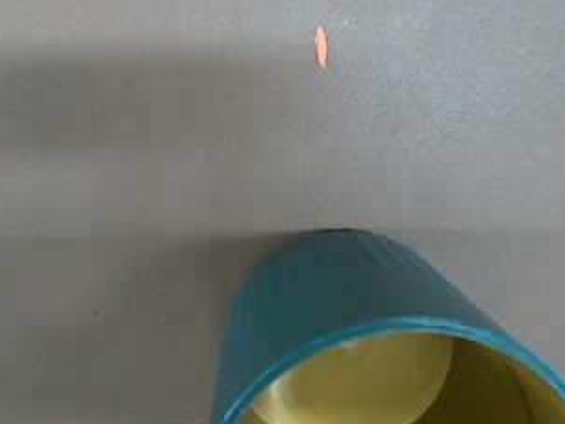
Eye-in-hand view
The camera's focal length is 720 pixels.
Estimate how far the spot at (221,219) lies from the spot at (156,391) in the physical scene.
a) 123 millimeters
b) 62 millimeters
b
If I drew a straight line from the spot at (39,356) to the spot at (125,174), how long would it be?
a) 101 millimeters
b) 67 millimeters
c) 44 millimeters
b
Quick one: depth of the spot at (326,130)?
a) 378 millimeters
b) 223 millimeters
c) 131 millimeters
b
